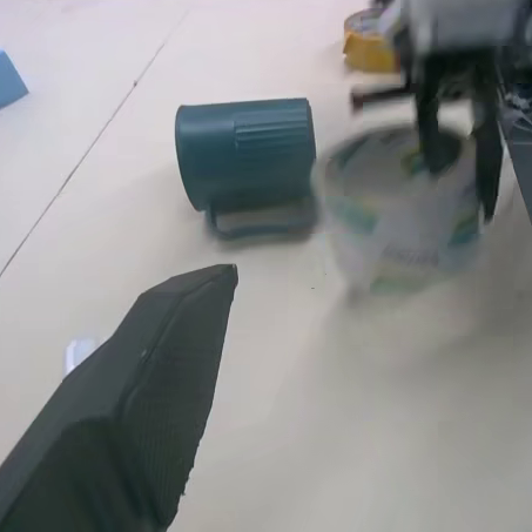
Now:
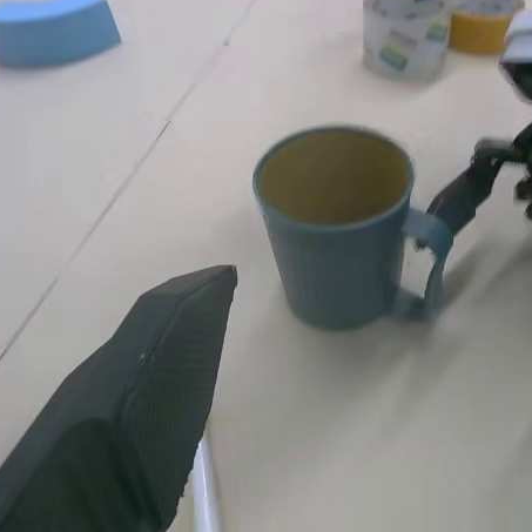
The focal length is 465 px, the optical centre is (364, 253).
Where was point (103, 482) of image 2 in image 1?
on the gripper
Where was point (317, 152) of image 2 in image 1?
moved
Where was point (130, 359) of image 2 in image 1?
on the gripper
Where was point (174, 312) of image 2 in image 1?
on the gripper
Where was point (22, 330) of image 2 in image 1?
out of view
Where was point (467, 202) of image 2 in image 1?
moved
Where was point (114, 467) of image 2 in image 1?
on the gripper
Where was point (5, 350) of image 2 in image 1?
out of view
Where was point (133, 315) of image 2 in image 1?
on the gripper
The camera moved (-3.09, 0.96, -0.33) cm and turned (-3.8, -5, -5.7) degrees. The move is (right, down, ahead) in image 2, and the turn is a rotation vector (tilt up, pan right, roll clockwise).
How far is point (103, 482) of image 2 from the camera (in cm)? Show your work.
In image 1: it moves with the camera, so can't triangulate
Depth by eye ≈ 5.8 cm
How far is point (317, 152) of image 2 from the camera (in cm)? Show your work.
In image 1: it moved, so can't triangulate
Depth by eye ≈ 25.6 cm
